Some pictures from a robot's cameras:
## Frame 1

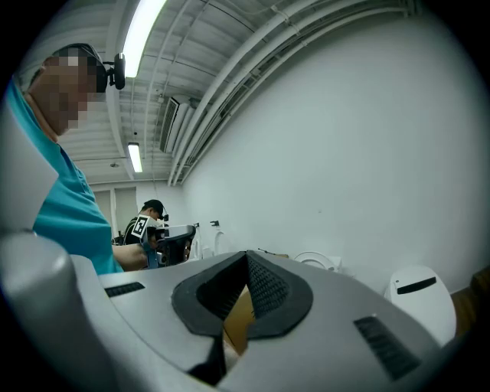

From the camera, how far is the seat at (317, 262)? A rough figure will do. The image puts the seat at (317, 262) at a depth of 649 millimetres.
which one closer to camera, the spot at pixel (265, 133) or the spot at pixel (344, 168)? From the camera's viewpoint, the closer of the spot at pixel (265, 133) and the spot at pixel (344, 168) is the spot at pixel (344, 168).
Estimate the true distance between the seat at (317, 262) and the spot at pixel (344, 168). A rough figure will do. The distance separating the seat at (317, 262) and the spot at pixel (344, 168) is roughly 692 millimetres.
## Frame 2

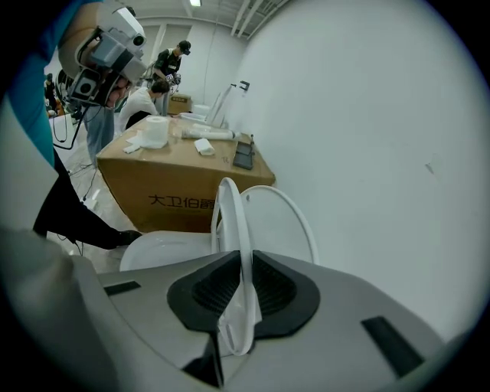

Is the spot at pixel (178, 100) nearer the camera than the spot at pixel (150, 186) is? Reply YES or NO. NO
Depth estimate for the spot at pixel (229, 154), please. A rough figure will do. The image puts the spot at pixel (229, 154) at a depth of 593 millimetres.
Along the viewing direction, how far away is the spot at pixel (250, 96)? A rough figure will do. The spot at pixel (250, 96) appears at a camera distance of 1066 millimetres.
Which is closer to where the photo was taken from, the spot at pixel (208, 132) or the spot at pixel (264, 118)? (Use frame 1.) Between the spot at pixel (264, 118) and the spot at pixel (208, 132), the nearer to the camera turns out to be the spot at pixel (264, 118).
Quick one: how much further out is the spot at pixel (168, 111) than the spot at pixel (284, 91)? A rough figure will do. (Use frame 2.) Subtracting the depth of the spot at pixel (284, 91) from that of the spot at pixel (168, 111) gives 1889 millimetres.
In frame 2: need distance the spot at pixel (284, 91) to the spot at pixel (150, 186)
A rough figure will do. The distance separating the spot at pixel (284, 91) and the spot at pixel (150, 186) is roughly 887 millimetres.
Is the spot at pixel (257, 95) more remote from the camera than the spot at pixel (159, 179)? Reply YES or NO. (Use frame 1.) NO
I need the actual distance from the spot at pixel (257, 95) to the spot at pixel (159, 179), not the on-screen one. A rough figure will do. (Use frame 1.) The spot at pixel (159, 179) lies at a distance from the spot at pixel (257, 95) of about 4069 millimetres.
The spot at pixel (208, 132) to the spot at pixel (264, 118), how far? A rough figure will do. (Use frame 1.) The Euclidean distance from the spot at pixel (208, 132) to the spot at pixel (264, 118) measures 1170 millimetres.
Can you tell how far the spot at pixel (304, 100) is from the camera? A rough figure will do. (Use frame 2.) Relative to the camera, the spot at pixel (304, 100) sits at a depth of 413 millimetres.
